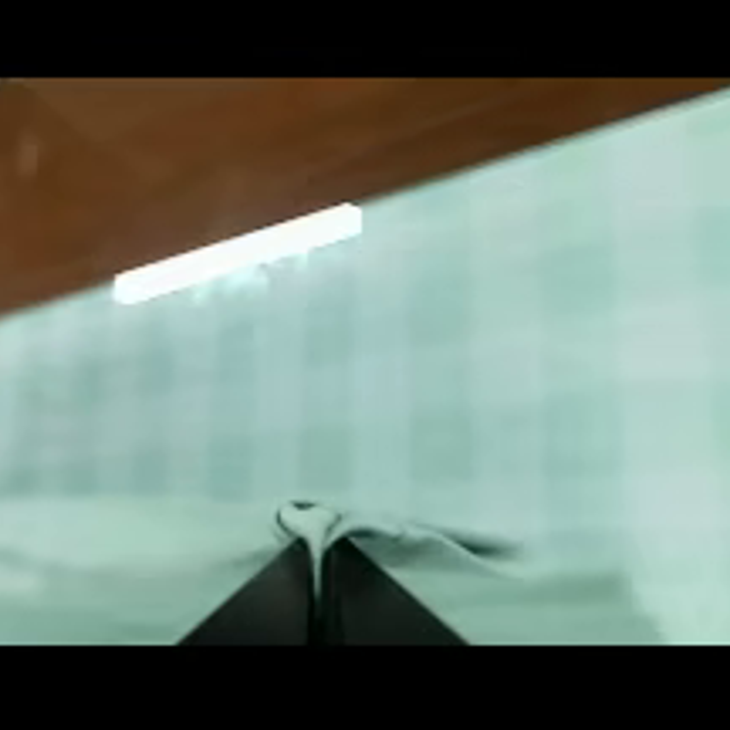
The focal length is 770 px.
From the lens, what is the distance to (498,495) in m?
0.40

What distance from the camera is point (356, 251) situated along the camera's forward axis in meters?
0.51

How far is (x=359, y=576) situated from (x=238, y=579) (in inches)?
13.27

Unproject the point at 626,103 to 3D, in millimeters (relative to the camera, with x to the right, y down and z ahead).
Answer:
(139, -139, 434)

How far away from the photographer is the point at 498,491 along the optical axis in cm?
40.5

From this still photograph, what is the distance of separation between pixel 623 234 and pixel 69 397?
0.44 metres

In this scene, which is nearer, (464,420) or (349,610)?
(349,610)

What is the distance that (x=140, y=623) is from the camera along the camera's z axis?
51.0 cm

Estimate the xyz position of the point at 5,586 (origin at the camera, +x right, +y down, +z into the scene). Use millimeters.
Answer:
(-289, 178, 598)

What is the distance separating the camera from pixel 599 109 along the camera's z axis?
44.1 cm

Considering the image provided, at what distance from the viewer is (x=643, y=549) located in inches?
14.16

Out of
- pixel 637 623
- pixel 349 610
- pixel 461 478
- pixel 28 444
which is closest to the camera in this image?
pixel 349 610

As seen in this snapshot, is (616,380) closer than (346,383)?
Yes

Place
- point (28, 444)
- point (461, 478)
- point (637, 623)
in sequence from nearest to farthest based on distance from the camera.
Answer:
point (637, 623) → point (461, 478) → point (28, 444)

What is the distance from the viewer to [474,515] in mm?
408

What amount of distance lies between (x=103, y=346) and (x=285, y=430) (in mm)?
212

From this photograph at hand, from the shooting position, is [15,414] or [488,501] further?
[15,414]

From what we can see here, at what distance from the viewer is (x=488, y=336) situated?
437 mm

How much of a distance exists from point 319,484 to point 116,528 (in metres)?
0.18

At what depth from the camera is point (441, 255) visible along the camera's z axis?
1.541 ft

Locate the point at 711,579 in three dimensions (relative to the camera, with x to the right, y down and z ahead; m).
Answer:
(0.149, 0.093, 0.341)

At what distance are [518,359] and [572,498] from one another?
0.08 metres

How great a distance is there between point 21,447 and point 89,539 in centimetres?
12.8
